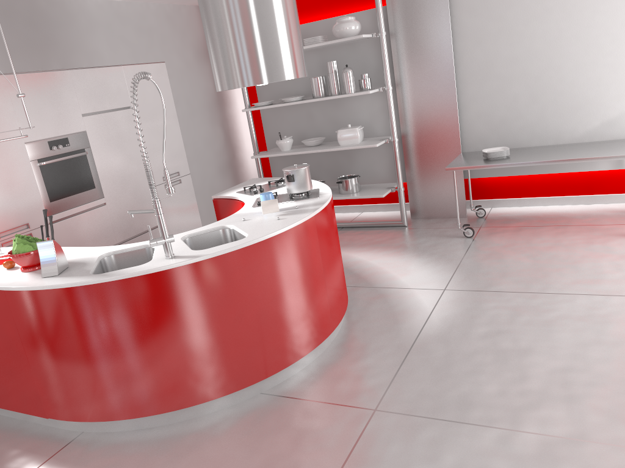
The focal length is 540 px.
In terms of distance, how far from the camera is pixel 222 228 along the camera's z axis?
10.7 feet

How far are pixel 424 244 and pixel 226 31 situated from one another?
2.66 meters

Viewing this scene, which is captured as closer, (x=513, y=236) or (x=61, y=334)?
(x=61, y=334)

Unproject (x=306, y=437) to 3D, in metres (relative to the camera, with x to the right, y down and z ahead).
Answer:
(-0.03, 0.98, 2.61)

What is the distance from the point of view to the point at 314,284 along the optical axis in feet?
10.6

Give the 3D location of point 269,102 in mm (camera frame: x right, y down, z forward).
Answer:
(-458, -1408, 5766)

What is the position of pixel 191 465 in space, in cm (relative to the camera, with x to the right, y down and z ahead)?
(-57, 109, 254)

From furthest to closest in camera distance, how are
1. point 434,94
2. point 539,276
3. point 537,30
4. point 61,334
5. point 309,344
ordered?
1. point 434,94
2. point 537,30
3. point 539,276
4. point 309,344
5. point 61,334

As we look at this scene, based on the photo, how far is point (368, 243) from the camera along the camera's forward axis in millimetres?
5330

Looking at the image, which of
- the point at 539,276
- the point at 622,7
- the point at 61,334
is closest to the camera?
the point at 61,334

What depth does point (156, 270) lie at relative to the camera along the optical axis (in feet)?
8.66

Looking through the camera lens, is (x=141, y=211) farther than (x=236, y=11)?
No

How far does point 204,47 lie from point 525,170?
146 inches

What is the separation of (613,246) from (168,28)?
4.64 metres

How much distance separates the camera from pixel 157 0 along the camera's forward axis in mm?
5294

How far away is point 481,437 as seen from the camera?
2.40 metres

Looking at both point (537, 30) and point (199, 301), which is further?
point (537, 30)

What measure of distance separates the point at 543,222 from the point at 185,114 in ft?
12.4

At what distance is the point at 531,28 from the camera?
487cm

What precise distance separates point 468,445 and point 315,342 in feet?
3.72

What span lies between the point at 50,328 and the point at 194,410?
2.80 feet

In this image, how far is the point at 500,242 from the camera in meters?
4.75

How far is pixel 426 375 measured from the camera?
9.67 feet
